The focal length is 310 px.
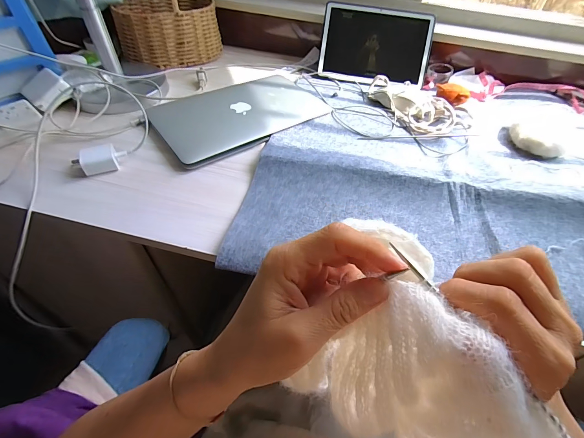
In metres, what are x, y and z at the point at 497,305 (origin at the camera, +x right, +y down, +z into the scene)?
(0.101, 0.042, 0.145)

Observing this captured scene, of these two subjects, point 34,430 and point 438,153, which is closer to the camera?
point 34,430

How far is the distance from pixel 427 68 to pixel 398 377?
2.372 ft

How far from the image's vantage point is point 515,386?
0.14 meters

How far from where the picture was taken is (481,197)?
431 millimetres

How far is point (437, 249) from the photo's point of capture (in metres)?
0.39

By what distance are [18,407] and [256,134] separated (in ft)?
1.49

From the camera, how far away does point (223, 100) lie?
58.7 centimetres

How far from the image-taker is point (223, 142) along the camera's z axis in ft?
1.70

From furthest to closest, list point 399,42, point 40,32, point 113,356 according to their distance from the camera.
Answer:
point 399,42
point 40,32
point 113,356

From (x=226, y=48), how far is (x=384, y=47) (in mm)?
404

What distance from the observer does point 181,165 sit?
484mm

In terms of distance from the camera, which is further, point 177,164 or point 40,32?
point 40,32

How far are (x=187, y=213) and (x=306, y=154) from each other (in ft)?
0.66

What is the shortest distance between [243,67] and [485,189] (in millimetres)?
606

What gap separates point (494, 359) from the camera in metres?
0.14

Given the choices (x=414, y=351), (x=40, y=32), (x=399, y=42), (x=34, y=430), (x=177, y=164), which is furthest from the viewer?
(x=399, y=42)

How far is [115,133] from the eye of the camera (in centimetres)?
54.9

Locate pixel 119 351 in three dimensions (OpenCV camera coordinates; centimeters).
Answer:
(-21.2, 16.2, 39.7)

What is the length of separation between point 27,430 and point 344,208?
41.2cm

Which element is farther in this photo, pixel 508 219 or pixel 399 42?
pixel 399 42

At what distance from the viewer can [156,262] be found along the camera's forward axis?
527mm

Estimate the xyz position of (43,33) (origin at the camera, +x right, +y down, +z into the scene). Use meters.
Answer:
(-0.443, -0.332, 0.566)
